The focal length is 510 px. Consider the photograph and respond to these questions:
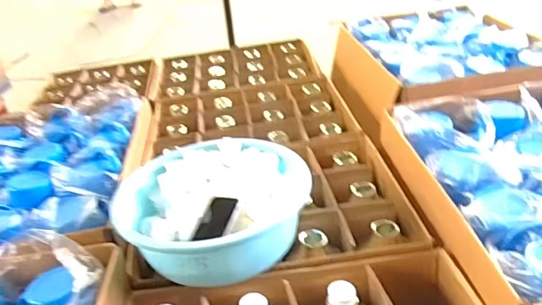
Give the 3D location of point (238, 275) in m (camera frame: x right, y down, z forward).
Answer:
(-0.056, 0.213, 0.883)

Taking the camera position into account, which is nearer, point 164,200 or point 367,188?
point 164,200

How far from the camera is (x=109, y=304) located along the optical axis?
84.0 centimetres

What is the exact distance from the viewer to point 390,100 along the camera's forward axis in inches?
55.48

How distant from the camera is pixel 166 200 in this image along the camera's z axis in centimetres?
103.7

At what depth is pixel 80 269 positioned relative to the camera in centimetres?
87.5

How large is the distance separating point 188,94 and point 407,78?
29.78 inches

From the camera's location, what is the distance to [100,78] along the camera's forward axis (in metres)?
2.06

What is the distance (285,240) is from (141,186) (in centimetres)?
31.8

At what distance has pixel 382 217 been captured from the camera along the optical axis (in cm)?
106.6

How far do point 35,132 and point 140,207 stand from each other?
619 mm

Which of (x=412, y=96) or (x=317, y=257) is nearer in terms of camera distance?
(x=317, y=257)

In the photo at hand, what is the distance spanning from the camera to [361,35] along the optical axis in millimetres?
1834

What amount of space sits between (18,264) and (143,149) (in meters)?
0.54

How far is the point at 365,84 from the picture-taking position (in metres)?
1.62

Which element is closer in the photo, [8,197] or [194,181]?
[194,181]

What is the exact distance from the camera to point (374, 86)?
60.82 inches

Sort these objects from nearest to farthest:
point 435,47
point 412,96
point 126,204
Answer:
point 126,204 < point 412,96 < point 435,47

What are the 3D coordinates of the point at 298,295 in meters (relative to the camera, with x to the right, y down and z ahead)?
(0.049, 0.257, 0.915)

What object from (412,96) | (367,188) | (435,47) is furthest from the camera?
(435,47)

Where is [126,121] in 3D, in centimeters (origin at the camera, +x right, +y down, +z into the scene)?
(-40.3, -8.6, 142.5)

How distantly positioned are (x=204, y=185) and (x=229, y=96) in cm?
69.3

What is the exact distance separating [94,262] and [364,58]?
1.12m
